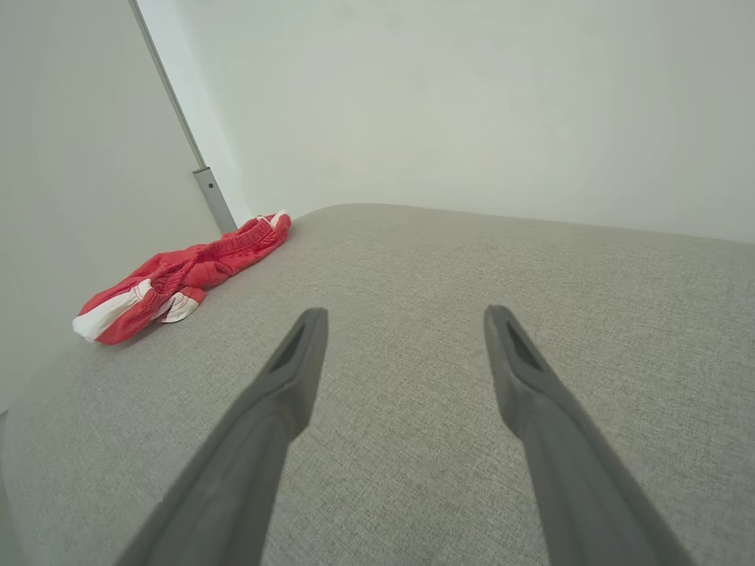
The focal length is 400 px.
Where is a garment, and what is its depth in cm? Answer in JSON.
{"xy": [179, 278], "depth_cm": 39.5}
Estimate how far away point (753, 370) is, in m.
0.198
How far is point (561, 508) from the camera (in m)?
0.064
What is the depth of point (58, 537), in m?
0.228
